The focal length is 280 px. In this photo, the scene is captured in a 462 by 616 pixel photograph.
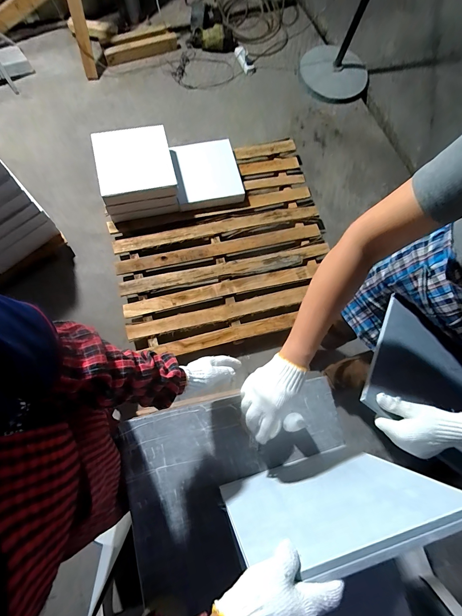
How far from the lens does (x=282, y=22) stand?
1727 millimetres

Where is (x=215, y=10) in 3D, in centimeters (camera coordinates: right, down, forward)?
(-9.2, -146.3, 158.0)

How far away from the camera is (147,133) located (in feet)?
4.162

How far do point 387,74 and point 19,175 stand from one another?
205.1cm

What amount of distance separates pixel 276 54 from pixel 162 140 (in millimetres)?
911

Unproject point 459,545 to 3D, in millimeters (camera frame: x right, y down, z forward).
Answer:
(979, 1031, 1193)

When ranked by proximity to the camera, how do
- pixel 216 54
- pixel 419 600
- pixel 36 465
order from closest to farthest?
1. pixel 36 465
2. pixel 419 600
3. pixel 216 54

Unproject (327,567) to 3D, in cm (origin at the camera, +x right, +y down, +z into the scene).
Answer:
(11.0, 30.0, 30.2)

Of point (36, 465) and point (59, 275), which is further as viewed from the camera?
point (59, 275)

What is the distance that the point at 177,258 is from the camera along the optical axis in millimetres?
1297

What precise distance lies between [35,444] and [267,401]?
13.74 inches

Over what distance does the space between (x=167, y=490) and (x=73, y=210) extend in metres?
1.369

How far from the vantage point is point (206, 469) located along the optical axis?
579 mm

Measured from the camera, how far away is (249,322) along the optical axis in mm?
1249

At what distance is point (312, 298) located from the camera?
1.566 ft

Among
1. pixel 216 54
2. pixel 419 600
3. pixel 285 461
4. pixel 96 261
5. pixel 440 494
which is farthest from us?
pixel 216 54

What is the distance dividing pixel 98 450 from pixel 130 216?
1.154 metres

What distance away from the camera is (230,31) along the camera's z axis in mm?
1588

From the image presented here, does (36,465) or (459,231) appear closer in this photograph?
(36,465)

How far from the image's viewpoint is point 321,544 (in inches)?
13.09

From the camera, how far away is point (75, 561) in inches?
36.47

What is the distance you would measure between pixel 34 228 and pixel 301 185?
1.249m

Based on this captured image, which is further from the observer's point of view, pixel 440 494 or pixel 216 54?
pixel 216 54
